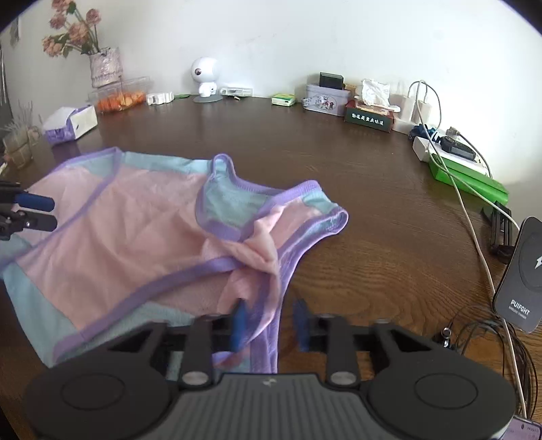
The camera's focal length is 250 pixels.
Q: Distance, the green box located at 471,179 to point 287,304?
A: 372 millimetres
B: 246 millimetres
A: A
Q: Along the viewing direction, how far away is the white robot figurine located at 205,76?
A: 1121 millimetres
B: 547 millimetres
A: B
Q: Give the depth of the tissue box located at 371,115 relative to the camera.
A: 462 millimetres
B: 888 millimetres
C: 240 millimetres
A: A
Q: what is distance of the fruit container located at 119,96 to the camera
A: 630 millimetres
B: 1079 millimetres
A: A
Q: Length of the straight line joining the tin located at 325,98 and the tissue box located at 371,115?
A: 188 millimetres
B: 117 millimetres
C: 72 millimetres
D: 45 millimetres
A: B
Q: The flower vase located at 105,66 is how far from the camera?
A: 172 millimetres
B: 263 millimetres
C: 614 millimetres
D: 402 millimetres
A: C
